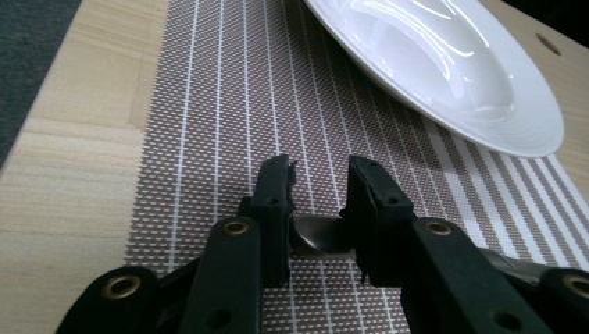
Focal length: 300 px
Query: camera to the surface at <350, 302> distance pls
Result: approximately 10.7 centimeters
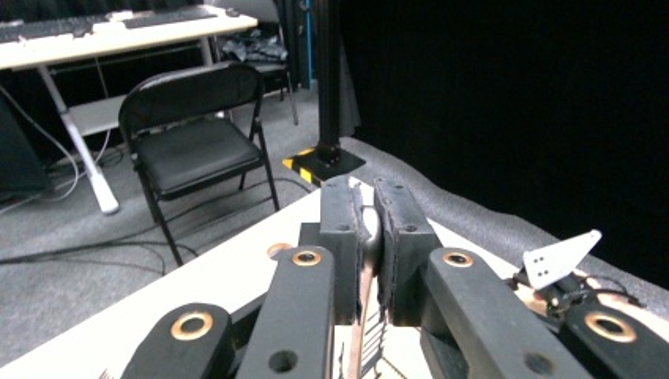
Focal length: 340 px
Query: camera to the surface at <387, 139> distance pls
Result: approximately 174.9 centimeters
